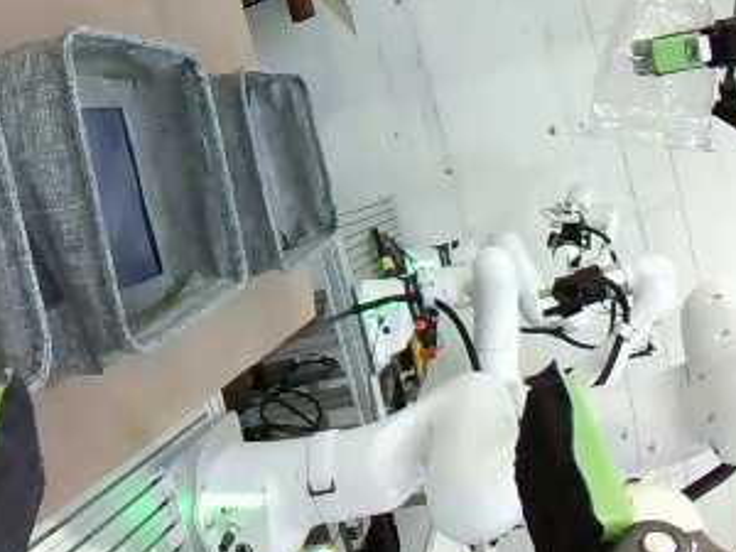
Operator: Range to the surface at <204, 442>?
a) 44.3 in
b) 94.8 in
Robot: a) 44.3 in
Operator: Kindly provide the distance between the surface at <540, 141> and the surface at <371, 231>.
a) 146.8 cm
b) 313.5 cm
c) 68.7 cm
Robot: a) 146.8 cm
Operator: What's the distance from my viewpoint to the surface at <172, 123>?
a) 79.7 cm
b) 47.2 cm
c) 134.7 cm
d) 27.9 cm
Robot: a) 79.7 cm
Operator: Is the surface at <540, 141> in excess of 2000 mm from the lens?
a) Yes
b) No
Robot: a) Yes
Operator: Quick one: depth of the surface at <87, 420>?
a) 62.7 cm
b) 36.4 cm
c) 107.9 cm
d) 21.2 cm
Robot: a) 62.7 cm
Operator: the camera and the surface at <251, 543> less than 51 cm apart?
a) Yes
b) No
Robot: b) No
